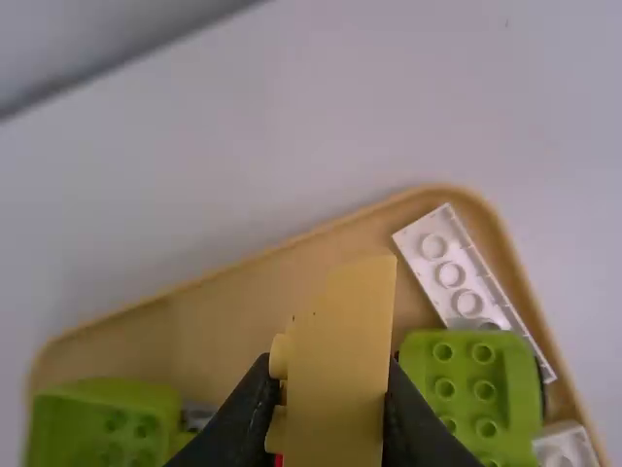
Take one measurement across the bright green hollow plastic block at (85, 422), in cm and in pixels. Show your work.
True size ≈ 6.9 cm
Endpoints: (31, 422), (178, 422)
Apparent size = 178 - 31 = 147 px
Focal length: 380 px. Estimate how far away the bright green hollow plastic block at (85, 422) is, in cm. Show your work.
Depth = focal length * true size / apparent size = 380 * 6.9 / 147 = 17.8 cm
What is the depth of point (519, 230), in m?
0.201
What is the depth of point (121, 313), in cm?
21.8
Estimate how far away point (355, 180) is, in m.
0.211
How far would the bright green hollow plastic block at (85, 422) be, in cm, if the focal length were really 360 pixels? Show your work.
Depth = focal length * true size / apparent size = 360 * 6.9 / 147 = 16.9 cm
